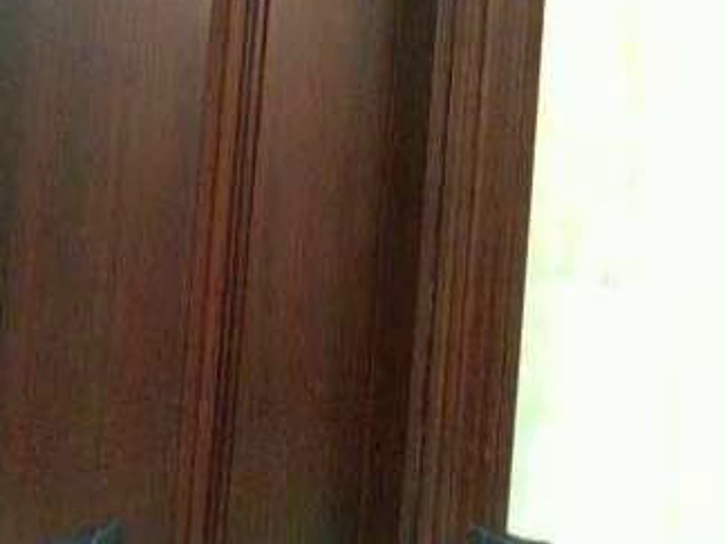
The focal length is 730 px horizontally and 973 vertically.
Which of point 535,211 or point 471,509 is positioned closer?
point 471,509

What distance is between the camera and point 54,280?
56.9 centimetres

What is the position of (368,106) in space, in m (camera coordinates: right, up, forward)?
(0.003, 0.109, 0.648)

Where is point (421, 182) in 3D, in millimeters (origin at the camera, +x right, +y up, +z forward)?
(43, 51, 566)

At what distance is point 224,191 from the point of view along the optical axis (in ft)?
2.01

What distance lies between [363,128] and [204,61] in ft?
0.48

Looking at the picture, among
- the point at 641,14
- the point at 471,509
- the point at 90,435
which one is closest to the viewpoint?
the point at 471,509

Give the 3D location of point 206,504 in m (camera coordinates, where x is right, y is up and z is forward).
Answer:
(-0.133, -0.149, 0.602)

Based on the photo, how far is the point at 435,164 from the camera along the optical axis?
559mm

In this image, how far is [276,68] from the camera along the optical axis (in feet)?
2.06

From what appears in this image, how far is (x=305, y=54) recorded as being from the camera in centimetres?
63.4

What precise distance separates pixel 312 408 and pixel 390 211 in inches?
5.66

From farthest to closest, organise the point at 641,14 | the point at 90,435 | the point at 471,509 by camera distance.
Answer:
the point at 641,14
the point at 90,435
the point at 471,509

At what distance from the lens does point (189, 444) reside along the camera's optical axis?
0.60 metres

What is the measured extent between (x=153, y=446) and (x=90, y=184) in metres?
0.17

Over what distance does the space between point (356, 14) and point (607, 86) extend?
210 millimetres

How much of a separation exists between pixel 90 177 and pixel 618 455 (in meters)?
0.46

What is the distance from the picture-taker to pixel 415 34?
1.992ft

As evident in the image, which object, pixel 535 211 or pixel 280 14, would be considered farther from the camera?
pixel 280 14

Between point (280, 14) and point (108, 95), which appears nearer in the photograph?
point (108, 95)

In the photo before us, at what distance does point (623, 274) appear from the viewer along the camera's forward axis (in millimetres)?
605

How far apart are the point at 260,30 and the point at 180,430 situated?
26.7cm

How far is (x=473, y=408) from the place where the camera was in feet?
1.78
